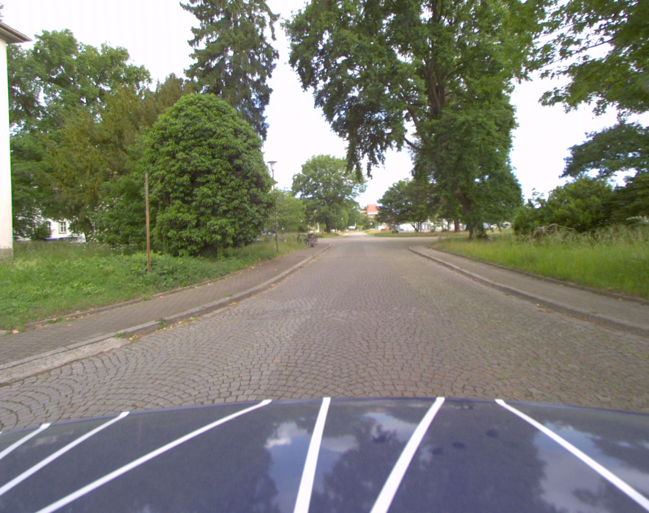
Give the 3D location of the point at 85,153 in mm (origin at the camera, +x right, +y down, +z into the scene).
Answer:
(-14520, -6257, 20147)

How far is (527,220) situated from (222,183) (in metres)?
16.4

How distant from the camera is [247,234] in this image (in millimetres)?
13507

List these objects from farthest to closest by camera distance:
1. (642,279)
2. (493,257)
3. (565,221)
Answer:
(565,221), (493,257), (642,279)

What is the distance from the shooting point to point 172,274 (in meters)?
9.27

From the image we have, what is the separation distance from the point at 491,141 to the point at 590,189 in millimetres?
6920

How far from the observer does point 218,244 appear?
1286cm

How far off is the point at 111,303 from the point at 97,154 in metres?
16.0

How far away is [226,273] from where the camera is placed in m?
11.4

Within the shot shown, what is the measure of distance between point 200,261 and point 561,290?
11.7 m

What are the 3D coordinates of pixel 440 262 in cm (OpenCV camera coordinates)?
(510, 26, 1480)

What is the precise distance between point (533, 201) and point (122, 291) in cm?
1941

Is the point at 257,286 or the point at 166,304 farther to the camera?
the point at 257,286

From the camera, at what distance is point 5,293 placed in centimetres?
729

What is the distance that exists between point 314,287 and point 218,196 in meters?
5.49

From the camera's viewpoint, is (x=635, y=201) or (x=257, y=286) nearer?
(x=257, y=286)

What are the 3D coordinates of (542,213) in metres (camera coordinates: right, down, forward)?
(11.46, -2.30, 17.44)

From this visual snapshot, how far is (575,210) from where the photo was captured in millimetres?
15933

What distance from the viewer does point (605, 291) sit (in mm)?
7082

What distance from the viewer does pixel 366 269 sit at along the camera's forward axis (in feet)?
43.2

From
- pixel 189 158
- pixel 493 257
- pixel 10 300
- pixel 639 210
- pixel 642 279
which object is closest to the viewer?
pixel 10 300

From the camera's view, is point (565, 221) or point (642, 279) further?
point (565, 221)

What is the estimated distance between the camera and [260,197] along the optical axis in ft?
43.9
